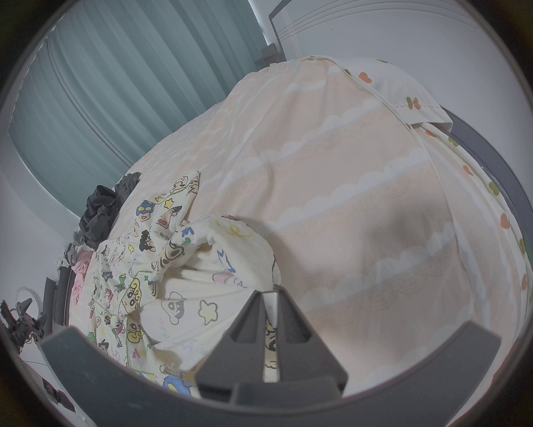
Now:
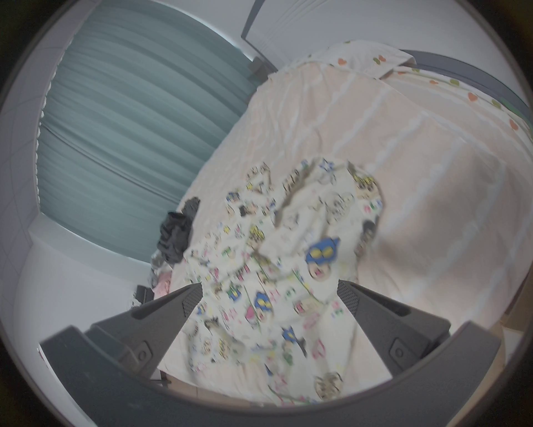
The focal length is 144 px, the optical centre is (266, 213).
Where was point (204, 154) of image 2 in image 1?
[174, 123]
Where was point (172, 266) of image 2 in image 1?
[92, 248]
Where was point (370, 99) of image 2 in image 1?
[388, 157]
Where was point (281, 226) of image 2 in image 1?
[160, 307]
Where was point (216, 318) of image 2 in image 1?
[107, 344]
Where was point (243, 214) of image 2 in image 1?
[141, 246]
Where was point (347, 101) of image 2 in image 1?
[346, 141]
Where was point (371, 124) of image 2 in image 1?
[367, 208]
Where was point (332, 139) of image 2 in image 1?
[288, 199]
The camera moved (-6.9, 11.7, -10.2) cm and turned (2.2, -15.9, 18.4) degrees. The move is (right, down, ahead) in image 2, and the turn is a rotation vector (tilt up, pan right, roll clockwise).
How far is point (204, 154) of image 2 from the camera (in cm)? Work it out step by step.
In image 1: (174, 123)
Lens distortion: too large to triangulate
Depth ≈ 140.5 cm
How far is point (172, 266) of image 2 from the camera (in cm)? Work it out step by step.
In image 1: (92, 248)
Lens distortion: too large to triangulate
Depth ≈ 71.9 cm
